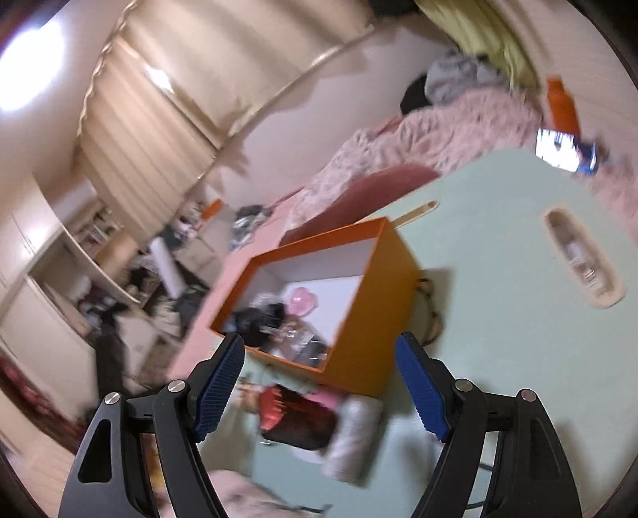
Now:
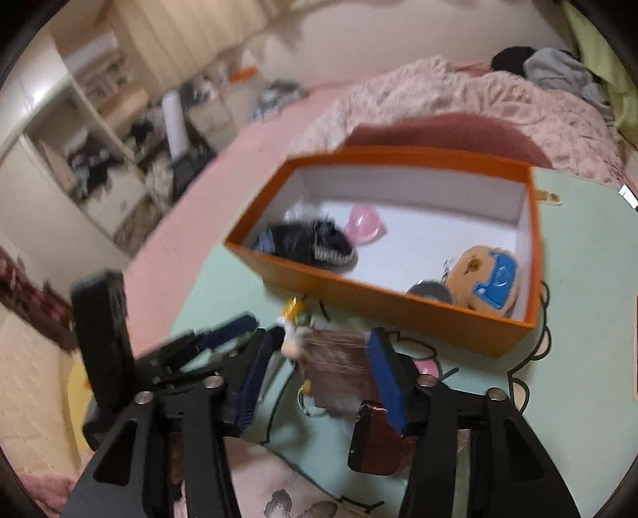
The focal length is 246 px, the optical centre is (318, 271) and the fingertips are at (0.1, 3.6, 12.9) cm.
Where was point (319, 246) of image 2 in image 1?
[266, 326]
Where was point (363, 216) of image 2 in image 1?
[301, 295]
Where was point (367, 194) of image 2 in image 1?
[304, 277]
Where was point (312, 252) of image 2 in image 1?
[258, 328]
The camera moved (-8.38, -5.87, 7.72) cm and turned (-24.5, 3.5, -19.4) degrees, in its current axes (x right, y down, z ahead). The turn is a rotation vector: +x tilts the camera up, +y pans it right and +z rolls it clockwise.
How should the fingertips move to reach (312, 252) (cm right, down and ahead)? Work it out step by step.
Same point in image 1: (258, 328)
Lens distortion: small
Without the rotation = (258, 328) rotated by (24.5, -3.5, 19.4) degrees = (243, 196)
Disparity in x = 243 - 312 = -69 px
Pixels from centre = 243 - 318 = -75 px
Depth = (focal length × move right - pixels from centre × move ahead) / disparity = (246 × (-8.38) - (-75) × 7.72) / (-69) = (-2061.48 - (-579)) / (-69) = -1482.48 / (-69) = 21.5 cm
Right of the camera = (x - centre x) × depth / focal length = (312 - 318) × 21.5 / 246 = -0.5 cm
Down from the camera = (y - centre y) × depth / focal length = (252 - 271) × 21.5 / 246 = -1.7 cm
Offset = (right, down, depth) - fingertips = (-0.5, -1.7, 21.5) - (0.1, 3.6, 12.9) = (-0.6, -5.3, 8.6) cm
Would closing now pinch that exact spot? no
